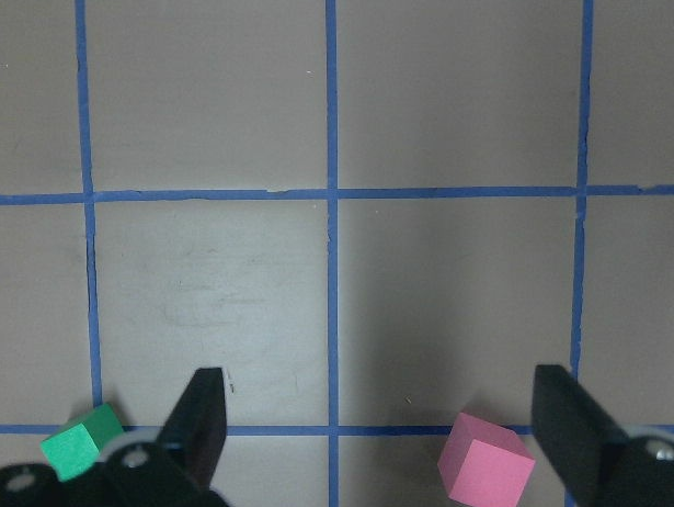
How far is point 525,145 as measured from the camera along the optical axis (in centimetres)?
48.6

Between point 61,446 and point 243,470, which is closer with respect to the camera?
point 61,446

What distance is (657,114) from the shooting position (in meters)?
0.48

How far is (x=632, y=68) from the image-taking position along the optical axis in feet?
1.56

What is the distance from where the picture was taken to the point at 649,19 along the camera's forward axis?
47.2 centimetres

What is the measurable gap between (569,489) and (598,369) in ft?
1.43

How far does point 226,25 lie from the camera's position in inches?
19.06

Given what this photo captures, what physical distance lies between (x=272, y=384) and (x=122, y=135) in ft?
0.93

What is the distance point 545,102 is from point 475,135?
7.2cm

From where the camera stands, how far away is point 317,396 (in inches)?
20.21

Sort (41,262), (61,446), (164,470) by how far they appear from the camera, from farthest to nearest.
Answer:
(41,262) → (61,446) → (164,470)

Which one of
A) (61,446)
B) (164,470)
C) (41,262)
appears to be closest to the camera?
(164,470)

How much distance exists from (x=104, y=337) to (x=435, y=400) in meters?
0.34

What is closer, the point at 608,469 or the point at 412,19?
the point at 608,469

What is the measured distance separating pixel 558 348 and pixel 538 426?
1.310 ft

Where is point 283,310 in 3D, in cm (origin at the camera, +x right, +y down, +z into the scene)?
(-5.3, 5.6, 50.7)

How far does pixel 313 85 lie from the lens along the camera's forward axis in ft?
1.60

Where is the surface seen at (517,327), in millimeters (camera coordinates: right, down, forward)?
(177, 73, 502)

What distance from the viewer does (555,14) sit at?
0.47 m

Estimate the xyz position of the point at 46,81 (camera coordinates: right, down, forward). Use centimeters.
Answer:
(-27.9, -16.5, 49.3)

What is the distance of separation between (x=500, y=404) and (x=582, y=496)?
1.386 feet

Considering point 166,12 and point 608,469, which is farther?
point 166,12

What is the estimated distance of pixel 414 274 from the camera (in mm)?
500
